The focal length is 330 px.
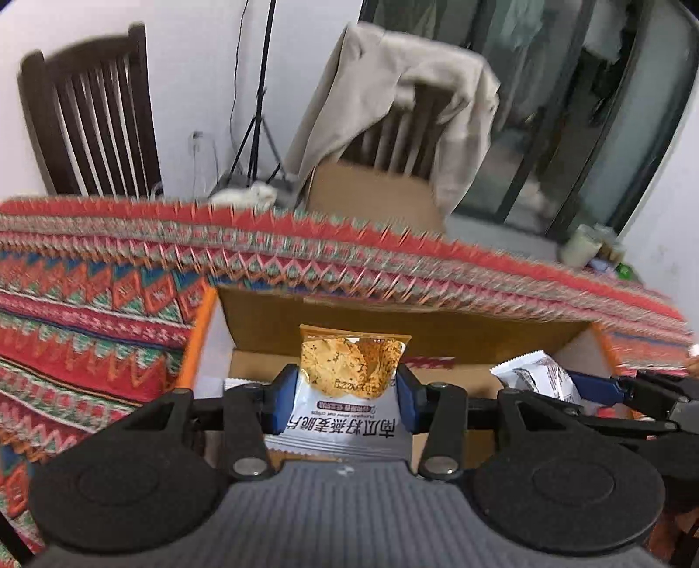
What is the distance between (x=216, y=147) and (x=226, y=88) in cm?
27.4

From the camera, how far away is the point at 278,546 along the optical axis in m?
0.038

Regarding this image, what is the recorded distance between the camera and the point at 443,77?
739mm

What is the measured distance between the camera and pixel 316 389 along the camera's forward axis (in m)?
0.136

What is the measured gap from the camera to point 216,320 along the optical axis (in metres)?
0.189

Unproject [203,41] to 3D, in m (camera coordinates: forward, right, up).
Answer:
(0.783, -0.486, 0.848)

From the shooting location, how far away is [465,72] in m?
0.722

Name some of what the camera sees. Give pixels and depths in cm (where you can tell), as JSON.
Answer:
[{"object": "dark wooden chair", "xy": [92, 114]}, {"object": "red patterned tablecloth", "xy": [88, 306], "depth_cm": 22.5}, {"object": "beige jacket", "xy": [393, 88], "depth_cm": 77.0}, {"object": "white snack packet", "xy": [350, 393], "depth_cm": 13.5}, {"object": "open cardboard box", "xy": [393, 323], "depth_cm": 22.1}]

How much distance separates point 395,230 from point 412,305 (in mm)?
184

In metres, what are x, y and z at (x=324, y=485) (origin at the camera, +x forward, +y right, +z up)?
(0.055, -0.004, -0.037)

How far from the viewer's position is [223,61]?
0.968m

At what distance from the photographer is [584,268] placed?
1.674 metres

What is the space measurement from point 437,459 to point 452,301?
270 mm

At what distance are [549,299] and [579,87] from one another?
3.471 meters

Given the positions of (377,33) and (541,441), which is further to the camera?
(377,33)

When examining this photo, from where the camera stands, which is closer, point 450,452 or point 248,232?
point 450,452

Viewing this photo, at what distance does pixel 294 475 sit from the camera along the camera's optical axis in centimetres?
5.7

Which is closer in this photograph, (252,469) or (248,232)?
(252,469)
